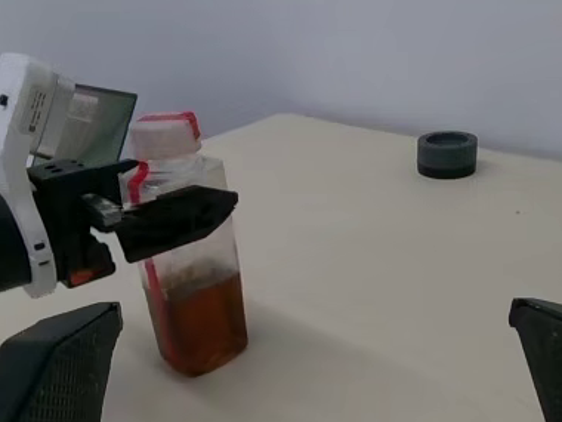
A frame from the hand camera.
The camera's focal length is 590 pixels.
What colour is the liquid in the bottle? The liquid is reddish-brown.
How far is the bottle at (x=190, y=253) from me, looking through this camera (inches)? 13.0 in
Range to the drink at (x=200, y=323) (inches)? 13.7 in
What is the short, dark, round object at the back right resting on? On the table
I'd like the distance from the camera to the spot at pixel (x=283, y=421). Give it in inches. 12.5 in
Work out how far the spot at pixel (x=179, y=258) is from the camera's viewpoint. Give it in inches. 12.9 in
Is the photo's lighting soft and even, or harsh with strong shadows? The lighting is soft and fairly even, with only faint shadows.
